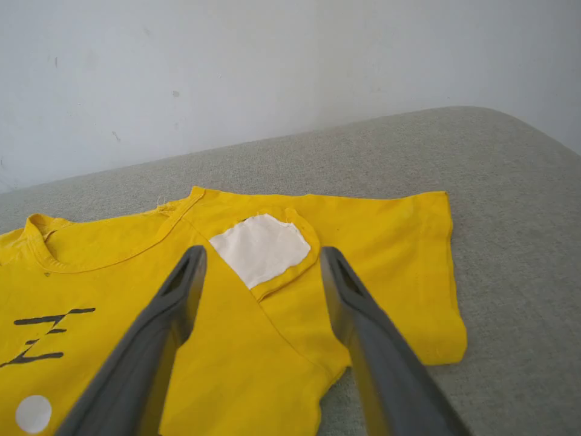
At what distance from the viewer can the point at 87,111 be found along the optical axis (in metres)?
0.440

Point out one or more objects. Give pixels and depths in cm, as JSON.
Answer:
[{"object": "white wall", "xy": [241, 71], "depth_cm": 43.2}]

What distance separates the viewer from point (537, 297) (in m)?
0.182

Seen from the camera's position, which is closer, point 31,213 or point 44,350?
point 44,350

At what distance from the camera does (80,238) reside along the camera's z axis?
24.6 cm

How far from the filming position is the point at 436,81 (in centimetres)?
47.7

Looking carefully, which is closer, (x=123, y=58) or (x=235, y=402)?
(x=235, y=402)

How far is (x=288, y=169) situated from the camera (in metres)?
0.308

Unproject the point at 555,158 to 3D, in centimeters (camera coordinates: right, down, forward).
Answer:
(24.5, -5.5, 28.9)

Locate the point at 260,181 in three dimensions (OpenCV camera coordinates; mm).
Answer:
(-30, -36, 295)

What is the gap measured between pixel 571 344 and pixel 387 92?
1.356ft

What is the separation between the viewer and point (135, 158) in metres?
0.508

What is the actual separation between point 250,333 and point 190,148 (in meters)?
0.416

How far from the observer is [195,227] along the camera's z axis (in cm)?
23.9

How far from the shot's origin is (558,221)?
0.226m

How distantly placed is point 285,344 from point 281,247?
0.228 feet

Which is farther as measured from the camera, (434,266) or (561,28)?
(561,28)

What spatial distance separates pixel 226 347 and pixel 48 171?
554mm
